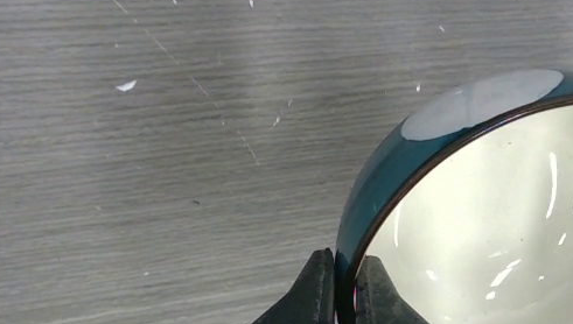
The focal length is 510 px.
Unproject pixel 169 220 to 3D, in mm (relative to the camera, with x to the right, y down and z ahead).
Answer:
(-56, 29, 255)

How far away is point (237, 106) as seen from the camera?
25.4cm

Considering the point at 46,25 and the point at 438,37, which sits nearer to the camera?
the point at 46,25

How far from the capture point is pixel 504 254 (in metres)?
0.159

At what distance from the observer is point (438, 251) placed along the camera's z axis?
0.156m

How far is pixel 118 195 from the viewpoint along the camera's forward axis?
249mm

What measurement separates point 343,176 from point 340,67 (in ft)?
0.184

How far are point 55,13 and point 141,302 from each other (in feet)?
0.452

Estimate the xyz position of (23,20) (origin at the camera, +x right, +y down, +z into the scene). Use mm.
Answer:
(-110, -59, 235)

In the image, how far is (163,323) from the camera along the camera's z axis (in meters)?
0.260

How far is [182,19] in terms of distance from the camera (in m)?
0.245

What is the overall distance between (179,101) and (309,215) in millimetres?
85

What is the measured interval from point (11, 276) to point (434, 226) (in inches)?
7.82

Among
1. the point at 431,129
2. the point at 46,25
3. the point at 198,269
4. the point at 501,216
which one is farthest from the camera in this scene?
the point at 198,269

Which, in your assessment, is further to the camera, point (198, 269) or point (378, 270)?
point (198, 269)

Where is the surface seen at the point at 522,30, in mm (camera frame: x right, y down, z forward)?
(132, -74, 274)

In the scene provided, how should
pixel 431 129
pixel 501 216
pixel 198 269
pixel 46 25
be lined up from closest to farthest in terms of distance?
pixel 431 129 < pixel 501 216 < pixel 46 25 < pixel 198 269

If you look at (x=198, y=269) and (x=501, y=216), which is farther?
(x=198, y=269)

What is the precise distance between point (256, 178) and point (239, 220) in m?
0.023

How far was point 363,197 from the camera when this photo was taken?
0.123 metres

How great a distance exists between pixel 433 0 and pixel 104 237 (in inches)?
8.00

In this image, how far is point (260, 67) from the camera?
253 millimetres

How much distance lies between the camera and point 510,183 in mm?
151
